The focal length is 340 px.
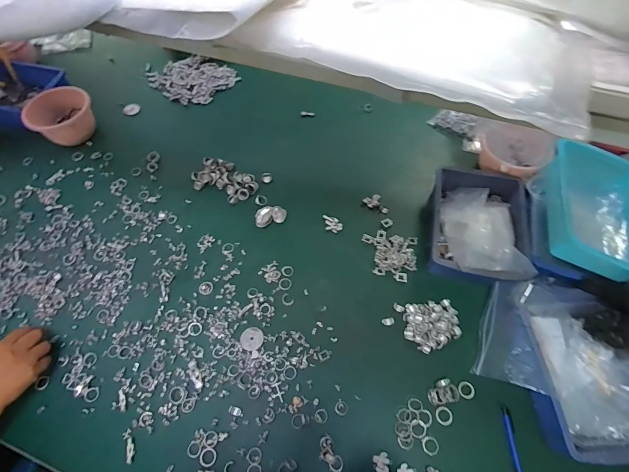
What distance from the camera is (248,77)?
3.225ft

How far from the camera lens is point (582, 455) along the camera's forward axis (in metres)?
0.462

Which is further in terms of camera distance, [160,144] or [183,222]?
[160,144]

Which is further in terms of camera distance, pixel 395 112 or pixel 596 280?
pixel 395 112

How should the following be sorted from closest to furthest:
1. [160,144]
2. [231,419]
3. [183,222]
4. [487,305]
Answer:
[231,419], [487,305], [183,222], [160,144]

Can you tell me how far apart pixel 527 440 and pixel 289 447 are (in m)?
0.370

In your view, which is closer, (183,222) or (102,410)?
(102,410)

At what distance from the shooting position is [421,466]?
517 mm

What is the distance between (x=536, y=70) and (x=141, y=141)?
0.862m

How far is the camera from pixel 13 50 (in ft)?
3.071

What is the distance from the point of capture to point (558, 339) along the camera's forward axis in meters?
0.593

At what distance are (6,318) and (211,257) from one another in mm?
385

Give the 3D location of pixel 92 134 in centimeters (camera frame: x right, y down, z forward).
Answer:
(-56.4, -25.8, 86.3)

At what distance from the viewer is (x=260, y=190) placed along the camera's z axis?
0.785 meters

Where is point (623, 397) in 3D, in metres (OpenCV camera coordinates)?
(0.477, 0.249, 0.524)

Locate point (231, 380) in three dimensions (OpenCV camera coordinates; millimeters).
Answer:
(-144, 249, 585)

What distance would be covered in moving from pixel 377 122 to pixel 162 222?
0.582 m

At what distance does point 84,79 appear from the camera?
38.86 inches

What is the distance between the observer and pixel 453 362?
0.594 meters

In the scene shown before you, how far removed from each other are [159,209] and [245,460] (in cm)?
53.0

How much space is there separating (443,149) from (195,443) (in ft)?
2.634

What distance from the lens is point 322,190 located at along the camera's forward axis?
2.580 feet

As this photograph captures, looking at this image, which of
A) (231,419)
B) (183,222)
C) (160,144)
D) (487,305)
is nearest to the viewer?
(231,419)
